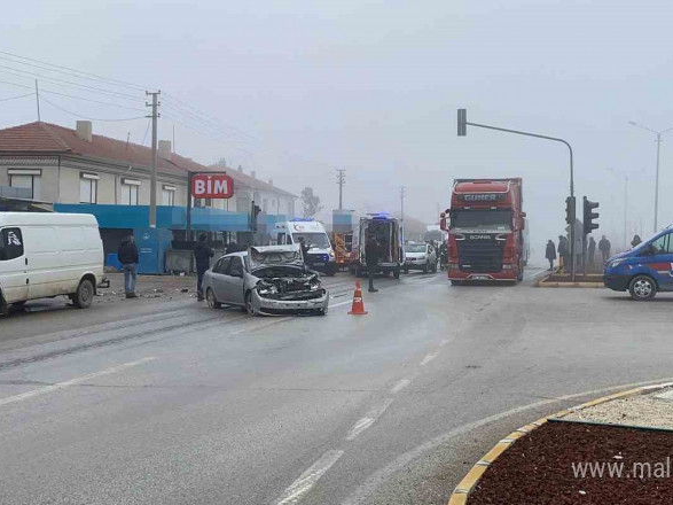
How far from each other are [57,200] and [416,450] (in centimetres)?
4376

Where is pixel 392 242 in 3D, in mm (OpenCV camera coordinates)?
(2495, -432, 37708)

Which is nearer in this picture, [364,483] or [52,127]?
[364,483]

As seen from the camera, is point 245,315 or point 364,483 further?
point 245,315

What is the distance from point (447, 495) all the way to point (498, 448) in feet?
3.51

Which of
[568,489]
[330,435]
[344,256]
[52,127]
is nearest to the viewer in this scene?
[568,489]

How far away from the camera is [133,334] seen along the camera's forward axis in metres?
15.3

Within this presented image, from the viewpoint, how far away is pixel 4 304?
18.3 metres

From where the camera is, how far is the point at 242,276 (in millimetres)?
19629

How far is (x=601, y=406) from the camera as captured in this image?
26.2 feet

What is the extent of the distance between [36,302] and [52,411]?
15657 mm

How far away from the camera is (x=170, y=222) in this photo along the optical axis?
40.7 metres

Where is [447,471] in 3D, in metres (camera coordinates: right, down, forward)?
(0.81, 1.58, 6.14)

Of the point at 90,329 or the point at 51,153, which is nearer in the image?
the point at 90,329

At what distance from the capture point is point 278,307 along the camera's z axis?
1859 cm

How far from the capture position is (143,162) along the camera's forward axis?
58.9m

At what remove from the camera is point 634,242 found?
134 feet

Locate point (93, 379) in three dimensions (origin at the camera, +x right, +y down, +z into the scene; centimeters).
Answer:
(-291, 152, 1036)

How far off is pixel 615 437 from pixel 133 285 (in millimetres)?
19431

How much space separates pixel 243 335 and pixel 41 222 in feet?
23.2

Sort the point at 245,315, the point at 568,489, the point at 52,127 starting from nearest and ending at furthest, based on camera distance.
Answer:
the point at 568,489, the point at 245,315, the point at 52,127

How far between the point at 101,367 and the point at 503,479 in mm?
7056

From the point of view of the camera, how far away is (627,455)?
6.08 metres
